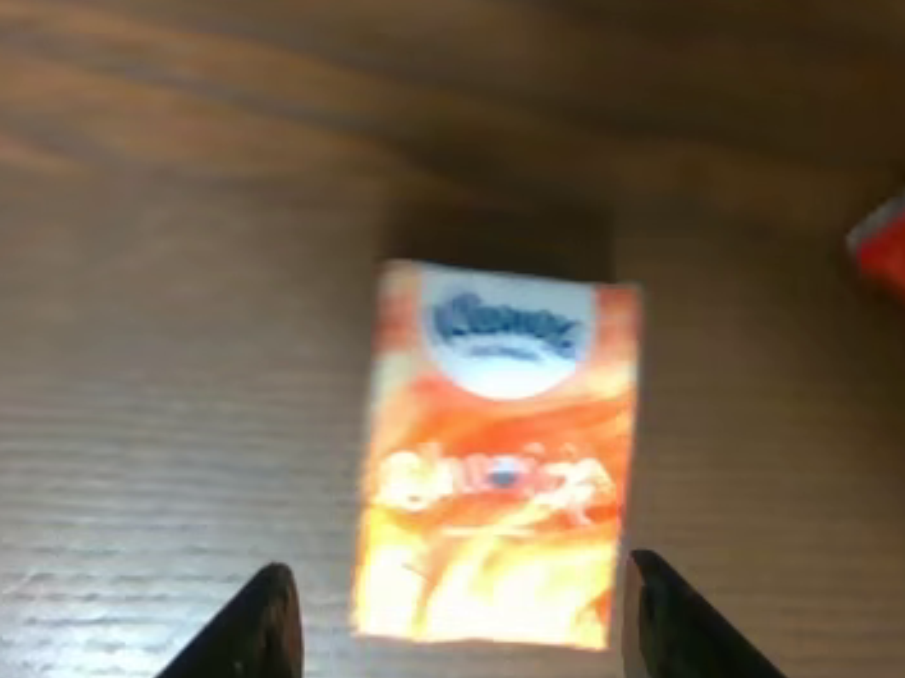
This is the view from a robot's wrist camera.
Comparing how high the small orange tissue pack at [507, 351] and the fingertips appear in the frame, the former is higher.
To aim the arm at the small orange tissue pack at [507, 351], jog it 1.1cm to the right and 0.4cm up.
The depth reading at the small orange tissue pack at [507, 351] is 15.1cm.
